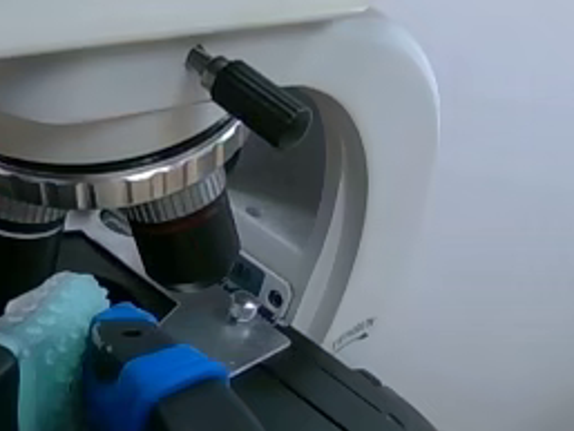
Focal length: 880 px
Operator: Tell me how far into the scene pixel (570, 166) sits, measured from the camera. I need it in m.
Robot: 1.26 m.
Operator: Tell me how far into the scene pixel (481, 101) sits, measured from the camera. I need it in m.
Robot: 1.27 m.
Operator: Tell me how far into the scene pixel (434, 405) sits, measured from the camera. I need it in m.
Robot: 1.45 m.
Operator: Tell me how far into the scene pixel (23, 356) sits, measured from the camera. I need it in m.
Robot: 0.11 m.
